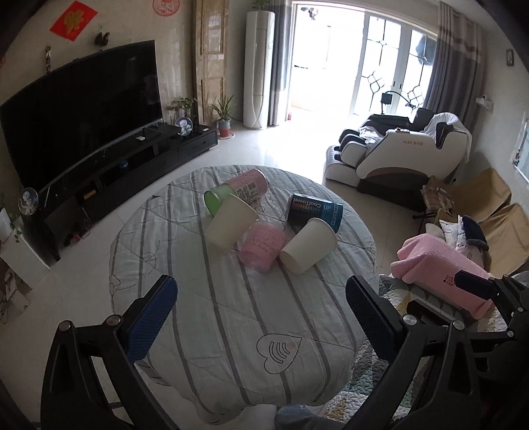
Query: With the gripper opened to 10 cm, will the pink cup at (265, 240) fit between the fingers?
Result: Yes
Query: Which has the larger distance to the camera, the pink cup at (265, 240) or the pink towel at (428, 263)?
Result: That would be the pink towel.
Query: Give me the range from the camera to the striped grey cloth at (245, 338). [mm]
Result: 262 mm, roughly.
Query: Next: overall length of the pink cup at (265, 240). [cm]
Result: It measures roughly 8.3 cm.
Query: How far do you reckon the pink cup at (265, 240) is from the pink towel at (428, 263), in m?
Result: Roughly 0.693 m.
